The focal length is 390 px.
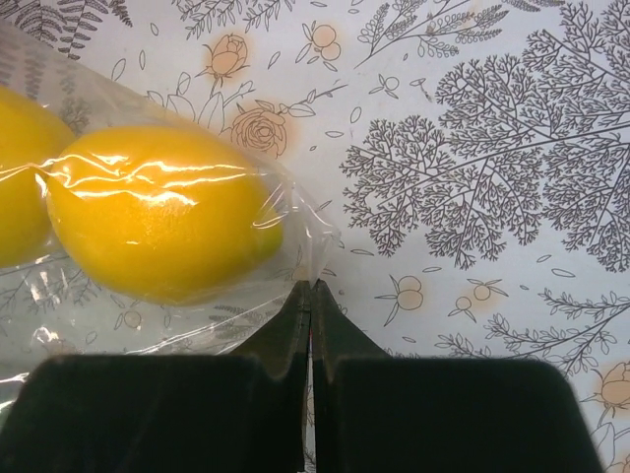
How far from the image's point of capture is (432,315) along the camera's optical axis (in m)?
0.167

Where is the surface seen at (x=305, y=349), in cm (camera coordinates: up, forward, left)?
(-2.4, 8.6, 0.2)

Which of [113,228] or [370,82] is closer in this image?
[113,228]

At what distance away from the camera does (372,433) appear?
3.0 centimetres

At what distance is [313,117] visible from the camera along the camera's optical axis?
0.171m

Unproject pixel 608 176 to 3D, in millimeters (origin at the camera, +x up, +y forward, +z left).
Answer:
(26, 154, -118)

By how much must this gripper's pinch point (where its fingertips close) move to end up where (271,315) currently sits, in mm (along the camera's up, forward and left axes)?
(-16, 30, 19)

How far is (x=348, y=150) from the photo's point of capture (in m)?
0.169

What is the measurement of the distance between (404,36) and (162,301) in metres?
0.147

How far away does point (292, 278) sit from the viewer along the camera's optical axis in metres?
0.177

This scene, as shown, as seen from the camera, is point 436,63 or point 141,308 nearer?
point 436,63

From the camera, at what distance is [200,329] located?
0.607ft

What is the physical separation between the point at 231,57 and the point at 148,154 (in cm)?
6.7

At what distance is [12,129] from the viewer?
0.150 metres

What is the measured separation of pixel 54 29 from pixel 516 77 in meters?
0.217

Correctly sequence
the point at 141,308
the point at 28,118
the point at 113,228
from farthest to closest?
the point at 141,308, the point at 28,118, the point at 113,228

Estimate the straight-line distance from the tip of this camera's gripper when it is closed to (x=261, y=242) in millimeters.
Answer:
27

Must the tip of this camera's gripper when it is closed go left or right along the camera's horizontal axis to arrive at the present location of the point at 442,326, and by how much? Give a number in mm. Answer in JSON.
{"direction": "right", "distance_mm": 56}

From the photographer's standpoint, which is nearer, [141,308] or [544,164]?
[544,164]

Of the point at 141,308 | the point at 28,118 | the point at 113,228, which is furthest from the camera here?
the point at 141,308

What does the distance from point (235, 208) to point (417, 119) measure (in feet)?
0.281

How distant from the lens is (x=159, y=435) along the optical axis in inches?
1.18

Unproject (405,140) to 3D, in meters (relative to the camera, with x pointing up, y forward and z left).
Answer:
(0.043, 0.165, -0.038)

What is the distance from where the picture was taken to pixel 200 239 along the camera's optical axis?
0.451ft

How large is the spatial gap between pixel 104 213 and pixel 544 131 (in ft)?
0.568

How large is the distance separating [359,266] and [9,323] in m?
0.186

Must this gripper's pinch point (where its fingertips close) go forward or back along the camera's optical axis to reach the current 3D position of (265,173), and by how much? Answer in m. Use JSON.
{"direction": "forward", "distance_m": 0.019}
